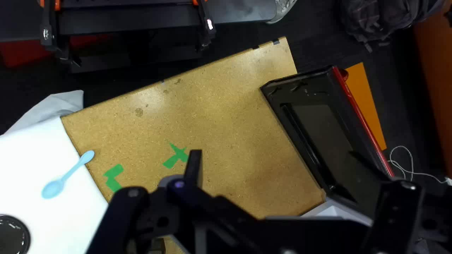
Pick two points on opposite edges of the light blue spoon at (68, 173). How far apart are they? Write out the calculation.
Physical span ≈ 14.4 cm
Opposite edges: (44, 198), (91, 150)
Span in pixels = √((91 − 44)² + (198 − 150)²) = 67 px
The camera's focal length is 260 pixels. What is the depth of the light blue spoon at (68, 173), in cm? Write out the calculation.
Distance from the camera = focal length × physical span ÷ span in pixels = 260 × 14.4 ÷ 67 = 55.9 cm
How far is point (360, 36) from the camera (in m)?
1.591
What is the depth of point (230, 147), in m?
0.698
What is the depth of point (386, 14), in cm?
139.7
